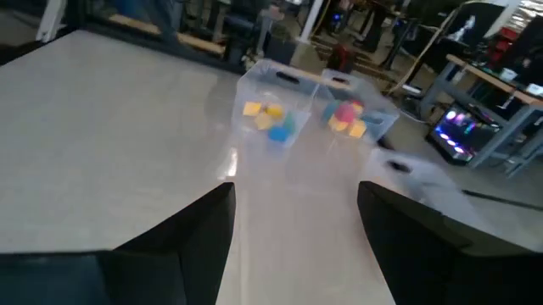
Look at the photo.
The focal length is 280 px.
fingertip advance needed to reach the yellow block at (251,109) (mm) = 376
the yellow block at (251,109) left-right relation to gripper = left
